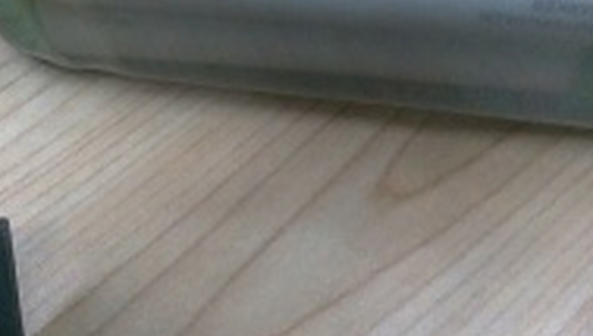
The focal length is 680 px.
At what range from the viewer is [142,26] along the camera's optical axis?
0.335ft

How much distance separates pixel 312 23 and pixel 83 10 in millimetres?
34

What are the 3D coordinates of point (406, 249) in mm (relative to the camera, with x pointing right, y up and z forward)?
(17, -13, 106)

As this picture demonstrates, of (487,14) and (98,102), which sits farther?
(98,102)

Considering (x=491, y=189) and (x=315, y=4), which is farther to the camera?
(x=491, y=189)

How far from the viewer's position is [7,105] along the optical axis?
117mm

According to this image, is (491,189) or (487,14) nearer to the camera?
(487,14)

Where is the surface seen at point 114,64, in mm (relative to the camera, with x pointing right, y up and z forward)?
(-29, 17, 111)

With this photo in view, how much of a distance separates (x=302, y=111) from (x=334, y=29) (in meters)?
0.02

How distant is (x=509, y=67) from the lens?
0.10 metres

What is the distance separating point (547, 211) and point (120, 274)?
68mm

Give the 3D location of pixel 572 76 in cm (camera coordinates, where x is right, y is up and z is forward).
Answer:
(3.9, 1.3, 9.8)

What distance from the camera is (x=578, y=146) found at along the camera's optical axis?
0.12m

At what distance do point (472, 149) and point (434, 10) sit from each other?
0.03 meters

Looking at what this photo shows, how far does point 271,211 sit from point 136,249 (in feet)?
0.07

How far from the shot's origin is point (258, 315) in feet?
0.33

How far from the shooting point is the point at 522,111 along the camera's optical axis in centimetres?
10.7

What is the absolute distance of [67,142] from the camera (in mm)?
114

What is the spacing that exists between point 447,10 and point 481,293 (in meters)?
0.04

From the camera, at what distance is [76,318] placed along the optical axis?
9.9cm

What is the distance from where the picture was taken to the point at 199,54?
10.6 cm
